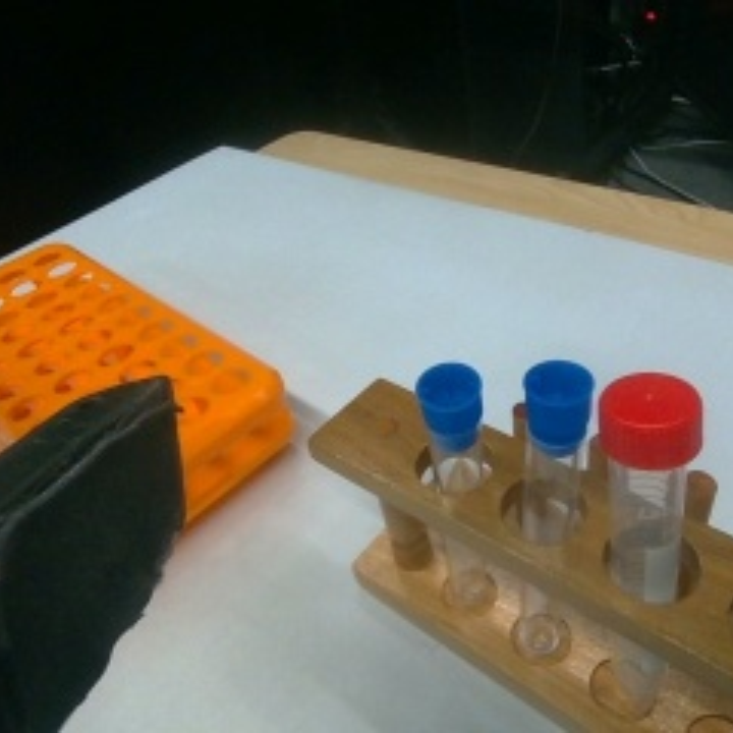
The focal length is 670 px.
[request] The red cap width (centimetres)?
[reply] 1.9
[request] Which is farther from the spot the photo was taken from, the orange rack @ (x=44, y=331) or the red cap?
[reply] orange rack
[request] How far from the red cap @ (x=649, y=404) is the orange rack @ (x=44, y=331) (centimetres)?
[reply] 32.4
